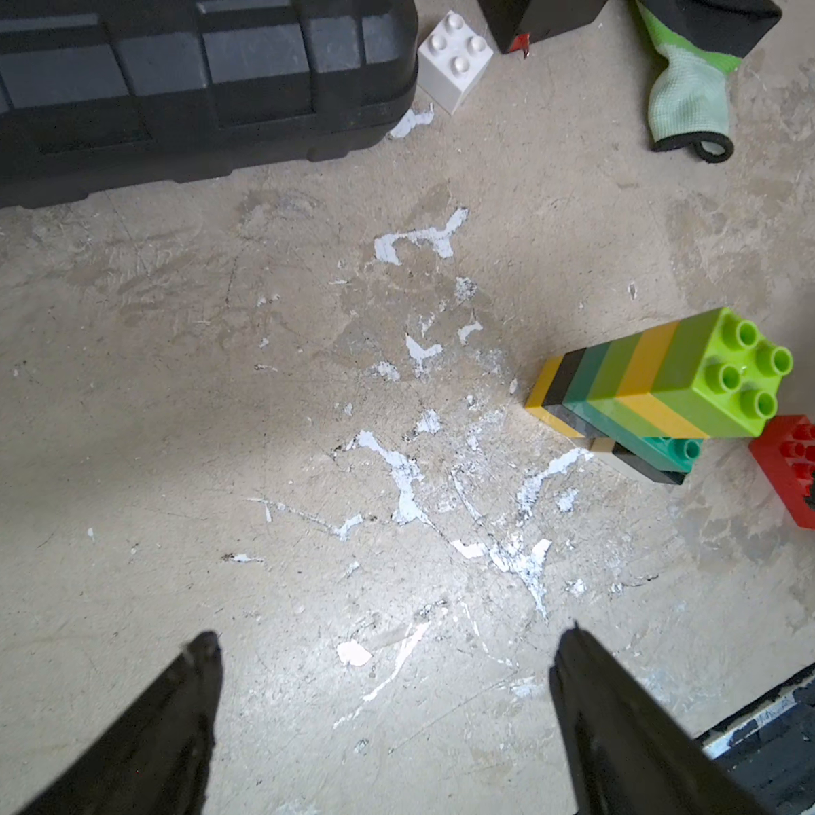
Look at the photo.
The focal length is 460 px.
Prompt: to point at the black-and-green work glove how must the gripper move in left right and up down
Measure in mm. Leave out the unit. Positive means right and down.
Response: 190, -149

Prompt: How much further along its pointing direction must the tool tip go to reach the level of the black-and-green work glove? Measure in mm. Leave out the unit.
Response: 286

